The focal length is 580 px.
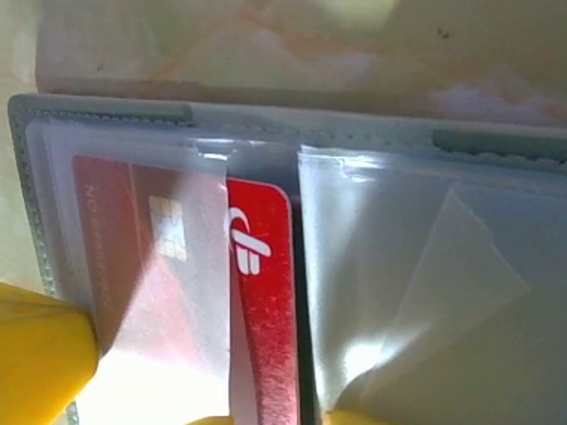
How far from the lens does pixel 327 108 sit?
3.30 inches

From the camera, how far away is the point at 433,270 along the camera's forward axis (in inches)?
2.95

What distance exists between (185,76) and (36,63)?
0.048 metres

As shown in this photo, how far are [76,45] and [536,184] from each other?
92 mm

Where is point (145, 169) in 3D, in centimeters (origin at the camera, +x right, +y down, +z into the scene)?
(-2.6, -0.8, 10.7)

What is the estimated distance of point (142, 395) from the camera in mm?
131

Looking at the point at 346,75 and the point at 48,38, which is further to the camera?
the point at 48,38

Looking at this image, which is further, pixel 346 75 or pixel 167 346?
pixel 167 346

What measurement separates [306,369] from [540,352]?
0.038m

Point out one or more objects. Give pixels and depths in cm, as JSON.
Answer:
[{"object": "red credit card", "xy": [267, 304], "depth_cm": 9.3}]

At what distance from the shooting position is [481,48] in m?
0.068

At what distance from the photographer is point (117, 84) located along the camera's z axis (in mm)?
112

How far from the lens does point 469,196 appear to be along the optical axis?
0.229 ft

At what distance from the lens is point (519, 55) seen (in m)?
0.066

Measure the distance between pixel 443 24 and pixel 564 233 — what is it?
0.028 metres

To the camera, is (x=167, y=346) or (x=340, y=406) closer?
(x=340, y=406)

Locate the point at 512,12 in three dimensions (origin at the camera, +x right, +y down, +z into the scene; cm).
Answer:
(2.5, -2.2, 6.5)

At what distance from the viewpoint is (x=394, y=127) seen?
0.077m
